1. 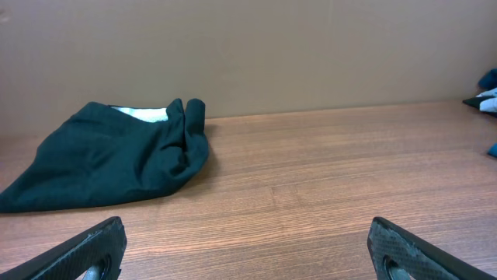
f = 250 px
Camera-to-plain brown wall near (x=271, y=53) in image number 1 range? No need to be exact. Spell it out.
five hundred sixty-three millimetres

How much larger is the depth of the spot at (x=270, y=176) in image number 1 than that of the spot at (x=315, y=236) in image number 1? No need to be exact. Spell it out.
one hundred seven millimetres

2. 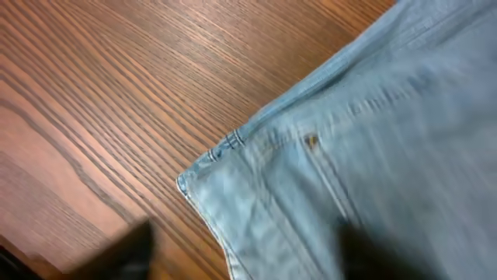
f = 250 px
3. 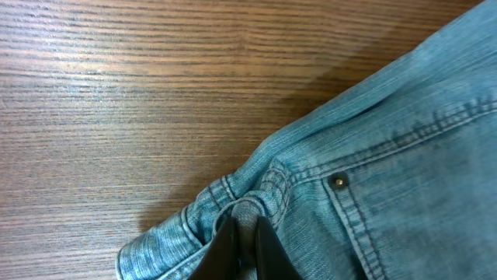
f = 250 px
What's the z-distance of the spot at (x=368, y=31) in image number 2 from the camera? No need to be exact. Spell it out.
one hundred ninety-three millimetres

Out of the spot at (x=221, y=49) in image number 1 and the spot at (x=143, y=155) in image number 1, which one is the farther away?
the spot at (x=221, y=49) in image number 1

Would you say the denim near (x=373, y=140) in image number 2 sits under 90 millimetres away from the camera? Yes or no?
no

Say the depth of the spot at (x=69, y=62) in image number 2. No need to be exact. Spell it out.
two hundred twenty-two millimetres

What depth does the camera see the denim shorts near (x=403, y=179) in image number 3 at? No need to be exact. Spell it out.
one hundred thirty-one millimetres

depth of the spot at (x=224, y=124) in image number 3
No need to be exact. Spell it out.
one hundred twenty-eight millimetres

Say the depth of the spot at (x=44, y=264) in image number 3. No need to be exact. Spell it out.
one hundred thirty millimetres

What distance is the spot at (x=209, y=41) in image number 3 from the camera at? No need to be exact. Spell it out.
one hundred twenty-one millimetres

